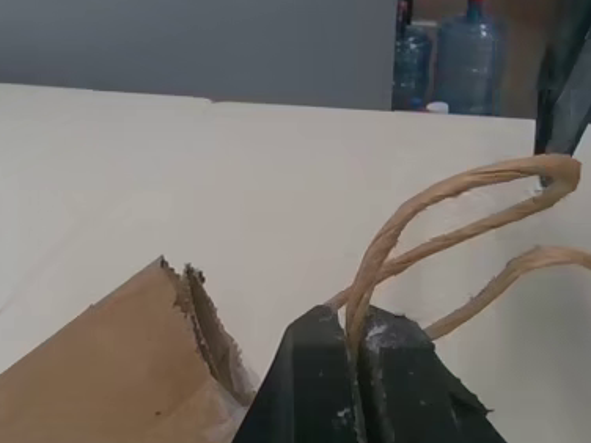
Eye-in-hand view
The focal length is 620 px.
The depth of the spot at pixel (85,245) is 16.0in.
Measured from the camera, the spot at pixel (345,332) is 3.3in away.
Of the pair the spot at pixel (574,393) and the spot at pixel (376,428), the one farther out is the spot at pixel (574,393).
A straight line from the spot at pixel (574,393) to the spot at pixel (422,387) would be 9.4in long.
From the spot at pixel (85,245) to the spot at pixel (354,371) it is 14.3in.
